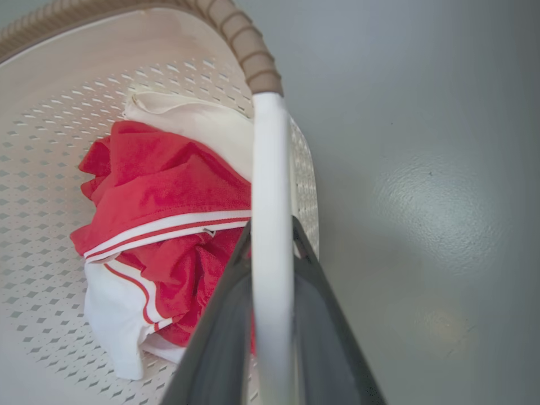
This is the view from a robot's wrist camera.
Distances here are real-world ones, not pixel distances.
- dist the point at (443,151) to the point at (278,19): 166 mm.
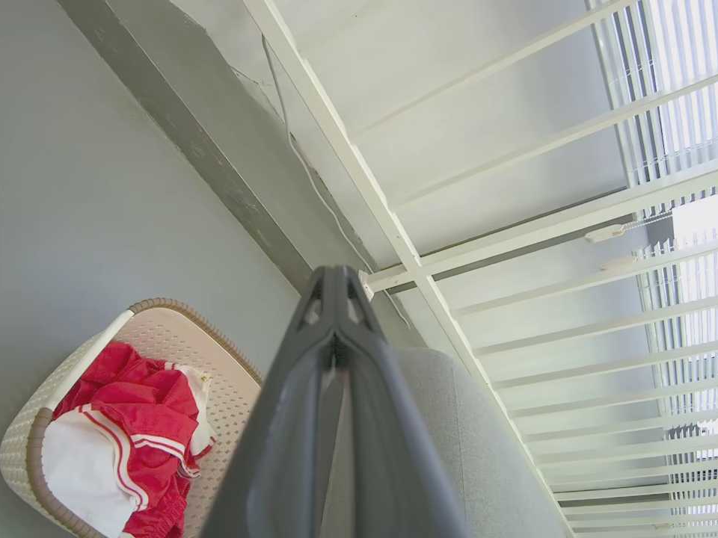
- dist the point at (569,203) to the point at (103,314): 1113 mm.
